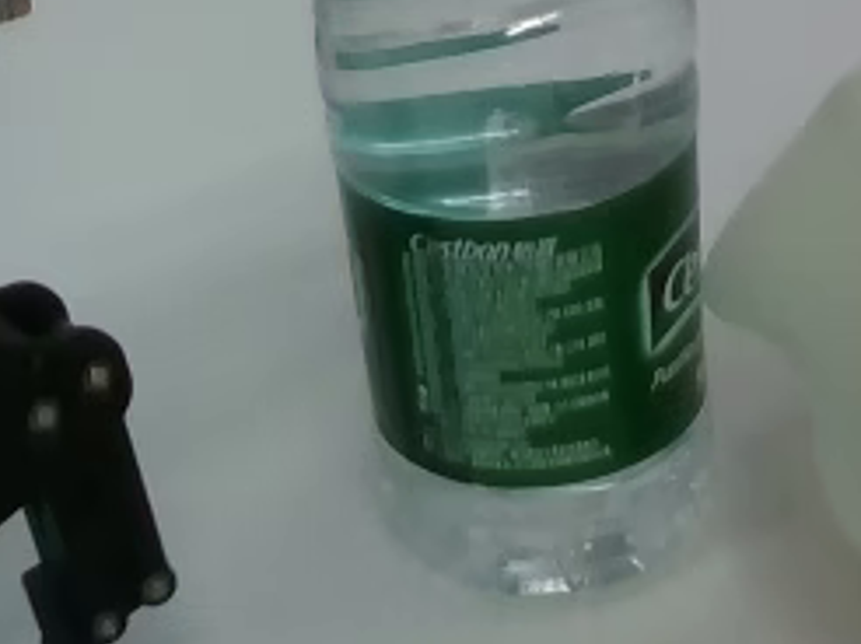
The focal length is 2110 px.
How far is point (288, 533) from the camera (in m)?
0.40
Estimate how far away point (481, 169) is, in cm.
32.7
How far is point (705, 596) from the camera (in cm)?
36.9
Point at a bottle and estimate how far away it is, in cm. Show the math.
Pixel: (519, 106)
Edges: (316, 64), (693, 44)
Size in pixels = sqrt((693 - 316)^2 + (64 - 44)^2) = 378 px
Real size ≈ 5.8 cm
Distance = focal length * real size / size in pixels = 2110 * 5.8 / 378 = 32.4 cm
